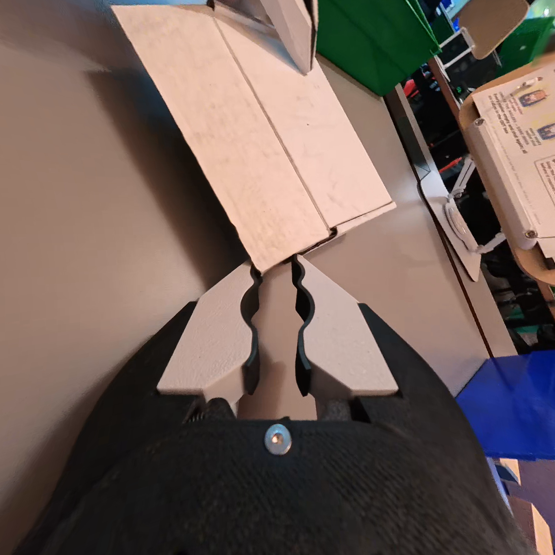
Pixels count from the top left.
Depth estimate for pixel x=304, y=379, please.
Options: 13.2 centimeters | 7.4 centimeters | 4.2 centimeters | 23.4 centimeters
7.4 centimeters
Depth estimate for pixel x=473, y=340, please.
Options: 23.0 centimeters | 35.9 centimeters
35.9 centimeters
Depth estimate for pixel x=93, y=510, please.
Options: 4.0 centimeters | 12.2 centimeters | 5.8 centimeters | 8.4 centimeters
4.0 centimeters
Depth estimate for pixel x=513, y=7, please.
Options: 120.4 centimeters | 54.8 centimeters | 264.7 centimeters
120.4 centimeters
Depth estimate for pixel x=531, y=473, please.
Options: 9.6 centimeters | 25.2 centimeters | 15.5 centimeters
25.2 centimeters
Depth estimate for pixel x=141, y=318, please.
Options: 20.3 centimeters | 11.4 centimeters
11.4 centimeters
